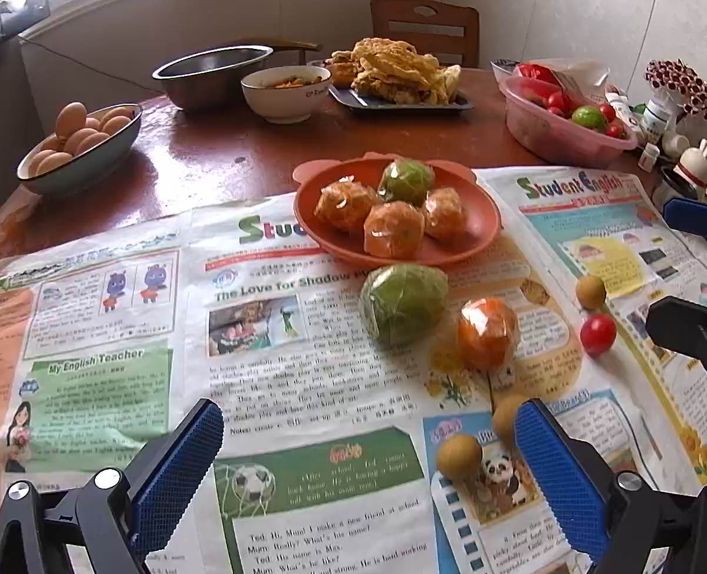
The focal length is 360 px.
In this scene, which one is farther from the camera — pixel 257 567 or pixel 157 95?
pixel 157 95

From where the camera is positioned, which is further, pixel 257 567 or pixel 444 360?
pixel 444 360

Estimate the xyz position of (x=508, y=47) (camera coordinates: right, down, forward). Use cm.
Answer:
(50.8, -81.8, 94.9)

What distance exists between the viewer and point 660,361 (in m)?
0.206

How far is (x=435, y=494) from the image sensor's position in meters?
0.155

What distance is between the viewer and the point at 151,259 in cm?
25.1

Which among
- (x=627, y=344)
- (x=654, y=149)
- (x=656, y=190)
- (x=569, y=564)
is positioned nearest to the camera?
(x=569, y=564)

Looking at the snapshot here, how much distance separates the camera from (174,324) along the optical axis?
215mm

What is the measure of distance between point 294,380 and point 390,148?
0.288m

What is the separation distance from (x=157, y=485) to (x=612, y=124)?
0.584 m

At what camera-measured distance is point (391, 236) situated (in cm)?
22.7

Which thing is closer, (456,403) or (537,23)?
(456,403)

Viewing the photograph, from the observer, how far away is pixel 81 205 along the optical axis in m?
0.311

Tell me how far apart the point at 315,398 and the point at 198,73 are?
435 millimetres

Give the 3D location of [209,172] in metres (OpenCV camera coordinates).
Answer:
(-0.148, -0.119, 0.341)

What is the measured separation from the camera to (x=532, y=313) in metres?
0.233

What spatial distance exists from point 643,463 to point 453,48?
4.305 ft

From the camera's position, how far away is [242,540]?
0.442 feet

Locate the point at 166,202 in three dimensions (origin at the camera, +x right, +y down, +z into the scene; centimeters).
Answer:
(-17.8, -8.2, 30.8)

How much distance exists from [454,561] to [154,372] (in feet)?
0.639

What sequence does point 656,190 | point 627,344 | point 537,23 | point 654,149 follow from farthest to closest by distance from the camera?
point 537,23 > point 654,149 > point 656,190 > point 627,344

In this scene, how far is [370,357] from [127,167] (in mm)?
373

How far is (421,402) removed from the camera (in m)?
0.189
